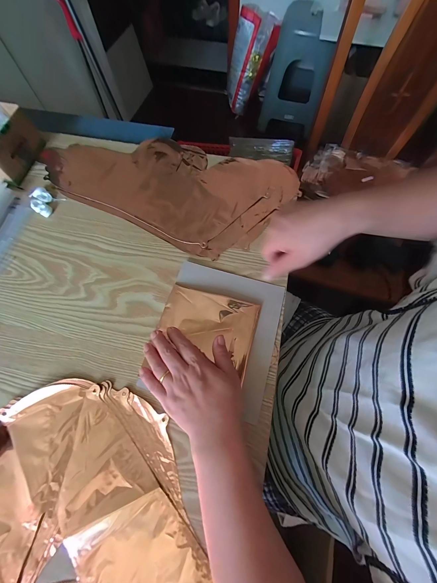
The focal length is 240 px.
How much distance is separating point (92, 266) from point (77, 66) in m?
0.987

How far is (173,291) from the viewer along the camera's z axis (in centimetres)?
35.9

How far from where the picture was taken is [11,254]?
39.9cm

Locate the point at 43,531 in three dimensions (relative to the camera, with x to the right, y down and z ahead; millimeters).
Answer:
(-194, 266, 262)

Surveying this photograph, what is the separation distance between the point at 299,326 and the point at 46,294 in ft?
1.570

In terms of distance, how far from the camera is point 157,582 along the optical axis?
24.7 centimetres

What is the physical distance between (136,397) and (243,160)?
453 millimetres

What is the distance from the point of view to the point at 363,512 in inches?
7.68

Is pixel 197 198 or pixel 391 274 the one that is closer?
pixel 197 198

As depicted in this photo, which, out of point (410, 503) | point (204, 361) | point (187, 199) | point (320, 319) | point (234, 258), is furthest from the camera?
point (320, 319)

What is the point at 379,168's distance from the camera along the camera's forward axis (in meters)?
0.755

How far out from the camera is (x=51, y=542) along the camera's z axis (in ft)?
0.847

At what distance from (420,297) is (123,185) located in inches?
19.22

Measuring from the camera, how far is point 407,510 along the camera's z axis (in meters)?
0.164

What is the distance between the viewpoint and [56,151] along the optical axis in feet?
1.615

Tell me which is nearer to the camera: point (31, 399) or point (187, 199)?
point (31, 399)

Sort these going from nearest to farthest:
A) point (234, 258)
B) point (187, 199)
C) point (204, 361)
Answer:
point (204, 361)
point (234, 258)
point (187, 199)

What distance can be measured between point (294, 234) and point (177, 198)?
0.248 meters

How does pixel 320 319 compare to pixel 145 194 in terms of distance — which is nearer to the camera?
pixel 145 194

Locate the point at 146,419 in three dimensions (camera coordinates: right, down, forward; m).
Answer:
(-0.090, 0.161, 0.297)

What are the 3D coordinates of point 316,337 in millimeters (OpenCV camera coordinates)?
(181, 85, 437)

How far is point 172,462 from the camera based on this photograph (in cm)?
28.3

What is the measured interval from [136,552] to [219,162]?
1.922 ft
